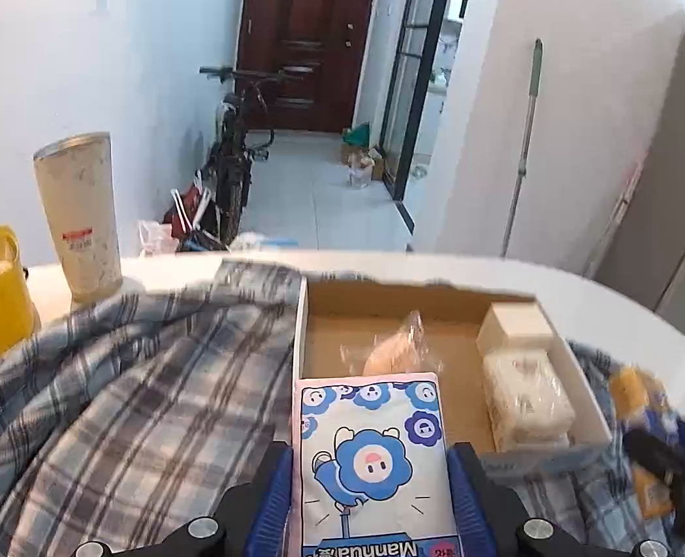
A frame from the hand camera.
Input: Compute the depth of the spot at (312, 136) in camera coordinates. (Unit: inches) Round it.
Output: Looks like 153 inches.
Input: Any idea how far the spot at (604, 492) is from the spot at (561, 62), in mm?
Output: Approximately 1565 millimeters.
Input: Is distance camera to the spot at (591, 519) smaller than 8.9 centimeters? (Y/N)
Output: N.
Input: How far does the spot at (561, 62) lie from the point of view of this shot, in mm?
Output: Depth: 1227 millimeters.
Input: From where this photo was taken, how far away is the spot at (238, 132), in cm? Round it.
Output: Maybe 214 centimeters.
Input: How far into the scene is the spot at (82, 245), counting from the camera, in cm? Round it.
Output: 34 centimeters from the camera.
